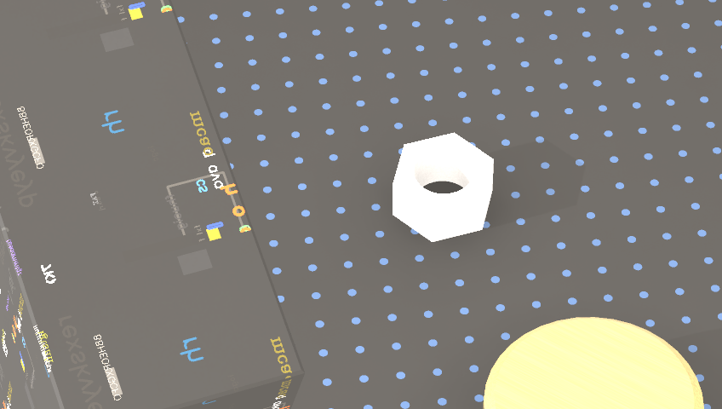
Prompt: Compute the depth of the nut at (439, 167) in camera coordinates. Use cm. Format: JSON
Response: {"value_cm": 123.4}

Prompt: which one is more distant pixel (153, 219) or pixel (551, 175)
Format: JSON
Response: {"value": "pixel (551, 175)"}

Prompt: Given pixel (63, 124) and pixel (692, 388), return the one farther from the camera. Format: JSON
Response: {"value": "pixel (692, 388)"}

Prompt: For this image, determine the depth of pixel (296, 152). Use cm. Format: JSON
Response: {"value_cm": 125.2}

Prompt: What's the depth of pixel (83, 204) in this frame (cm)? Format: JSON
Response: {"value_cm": 69.4}

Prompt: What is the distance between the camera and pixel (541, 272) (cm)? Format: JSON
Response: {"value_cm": 120.8}

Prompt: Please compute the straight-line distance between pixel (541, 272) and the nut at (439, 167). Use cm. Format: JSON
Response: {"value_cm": 6.6}

